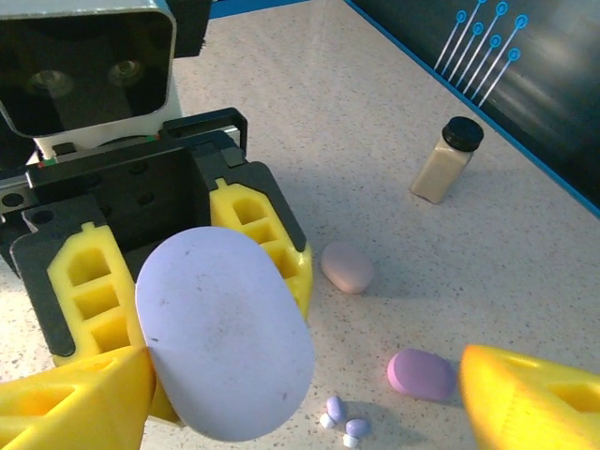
Question: to line up with the pink case near x=348, y=266, should the gripper go left or right?
Answer: right

Question: Horizontally in the photo, is the path from the pink case near x=348, y=266 to the lavender charging case near x=225, y=332 to the right or to the left?
Answer: left

Question: The lavender charging case near x=225, y=332 is the goal; which way does the pink case near x=348, y=266 move relative to the camera: farther or closer?
Answer: closer

Question: Image-space vertical direction of the pink case near x=348, y=266 relative to the spice bottle near x=448, y=160: up or down?
Answer: down

Question: From the camera's view, to reach the purple case near x=422, y=372, which way must the lavender charging case near x=225, y=332 travel horizontally?
Answer: right

Question: quick depth q: does the spice bottle near x=448, y=160 need to go farther from the cam or closer to the cam to get to the lavender charging case near x=225, y=332?
Answer: closer

Question: To put the purple case near x=422, y=372 at the pink case near x=348, y=266, which way in the frame must it move? Answer with up or down.
Answer: up

Question: quick depth q: does the lavender charging case near x=225, y=332 need to go farther from the cam or closer to the cam to get to the purple case near x=422, y=372?
Answer: farther

